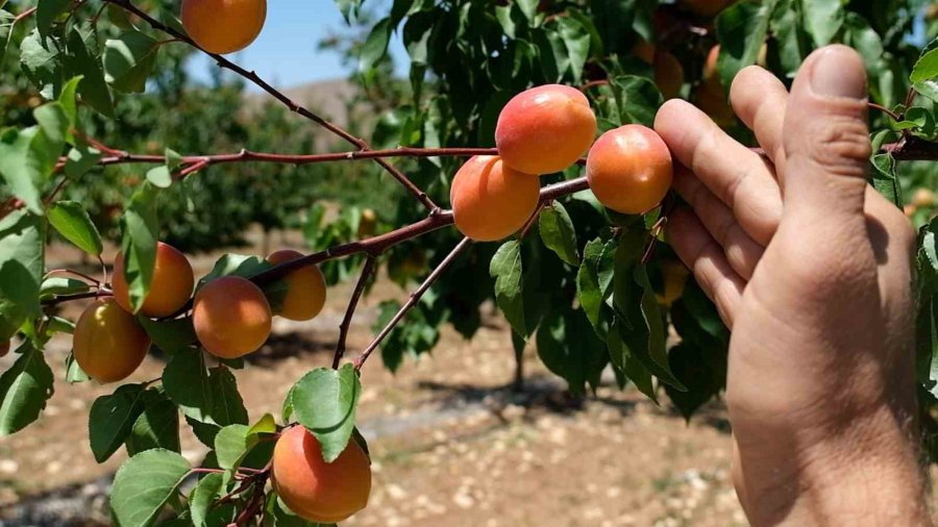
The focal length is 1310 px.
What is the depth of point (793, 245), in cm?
56.3
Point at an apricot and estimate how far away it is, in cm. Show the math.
Location: (545, 129)
Edges: (498, 150), (590, 108)
Size in the image = √((590 - 498)² + (150 - 108)²) = 101 px
Real size ≈ 4.8 cm
Depth = focal length × real size / size in the image = 1310 × 4.8 / 101 = 62.3 cm
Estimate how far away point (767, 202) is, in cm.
59.1
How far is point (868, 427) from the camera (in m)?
0.585
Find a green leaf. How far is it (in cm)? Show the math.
Location: (140, 243)
Edges: (134, 311), (144, 183)
Size in the image = √((144 - 134)² + (311 - 183)²) = 128 px
Real size ≈ 5.4 cm
Depth = focal length × real size / size in the image = 1310 × 5.4 / 128 = 55.3 cm
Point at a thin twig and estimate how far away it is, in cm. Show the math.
Location: (412, 301)
Edges: (355, 370), (468, 237)
Size in the image = √((468 - 355)² + (370 - 237)²) = 175 px
Real size ≈ 8.9 cm
Depth = focal length × real size / size in the image = 1310 × 8.9 / 175 = 66.6 cm
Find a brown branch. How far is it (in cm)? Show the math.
Location: (293, 159)
Edges: (58, 162), (496, 153)
Size in the image = √((496 - 58)² + (162 - 153)²) = 438 px
Real size ≈ 20.5 cm
Depth = focal length × real size / size in the image = 1310 × 20.5 / 438 = 61.3 cm
